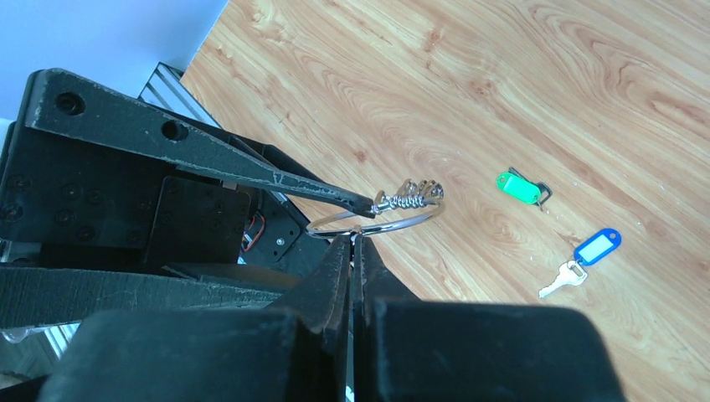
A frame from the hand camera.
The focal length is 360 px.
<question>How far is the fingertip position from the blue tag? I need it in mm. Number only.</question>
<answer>348</answer>
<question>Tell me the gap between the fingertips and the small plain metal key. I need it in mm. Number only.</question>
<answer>341</answer>
